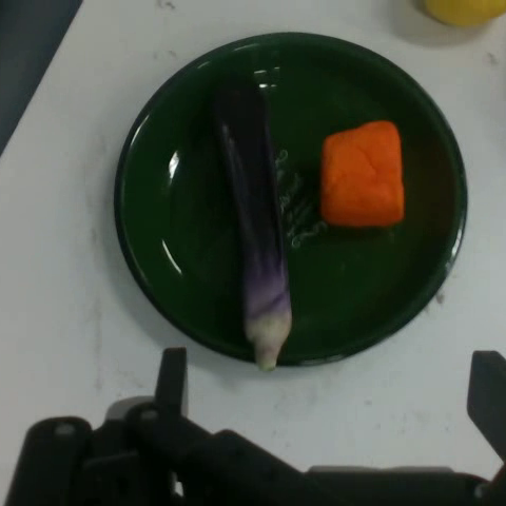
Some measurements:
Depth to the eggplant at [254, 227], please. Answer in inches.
15.1
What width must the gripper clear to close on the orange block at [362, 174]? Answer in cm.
4.7
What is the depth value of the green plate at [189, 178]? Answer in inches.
17.1
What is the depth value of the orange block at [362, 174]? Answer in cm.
37.9
